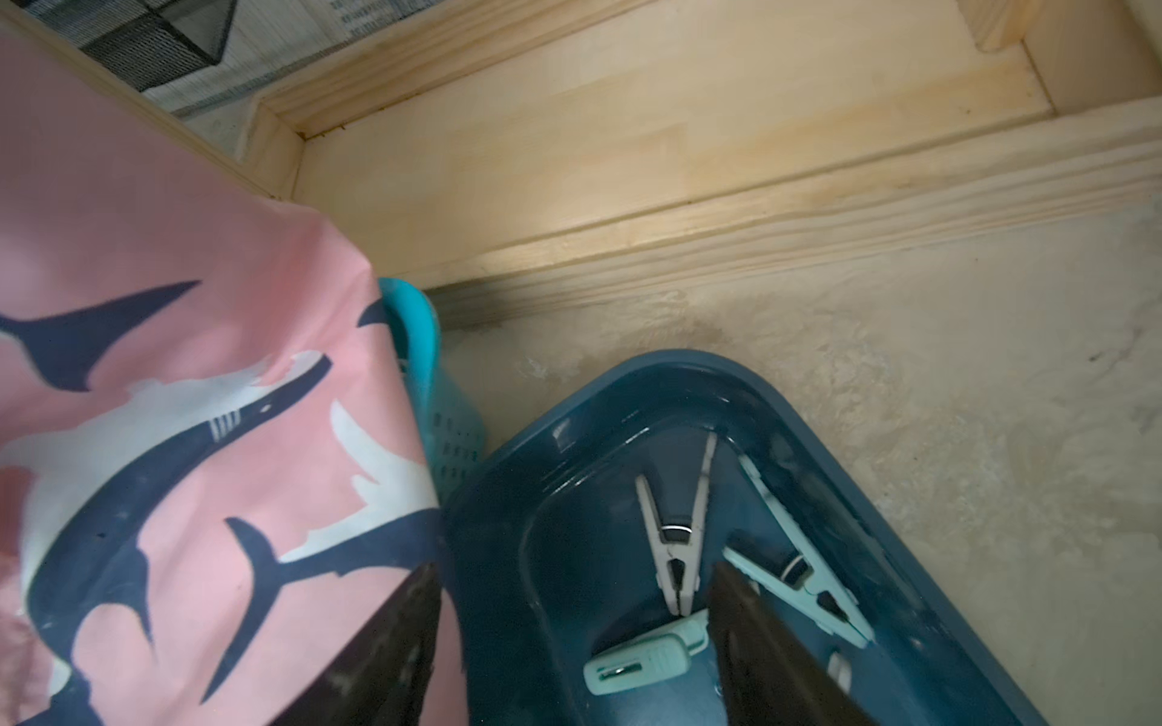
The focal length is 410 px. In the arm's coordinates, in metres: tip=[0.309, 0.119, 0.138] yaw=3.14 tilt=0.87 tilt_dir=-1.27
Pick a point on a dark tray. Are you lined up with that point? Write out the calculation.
Dark tray: at (629, 377)
Spot straight below the gripper: (657, 558)
Gap right in the picture ≈ 0.001 m
Gap up in the picture ≈ 0.068 m
Picture right, in the arm's axes = (cos(yaw), sin(yaw)) = (cos(3.14), sin(3.14)) = (-1.000, 0.002)
Picture up, in the arm's axes = (-sin(yaw), cos(yaw)) = (-0.002, -1.000)
Move = gap right · picture right + gap up · picture up = 0.001 · (-1.000, 0.002) + 0.068 · (-0.002, -1.000) = (-0.001, -0.068) m
Goal = tip + move = (0.309, 0.119) + (-0.001, -0.068) = (0.308, 0.051) m
Length of the move = √((-0.001)² + (-0.068)²) = 0.068 m
Lined up (within 0.02 m)? 0.068 ≥ 0.02, so no
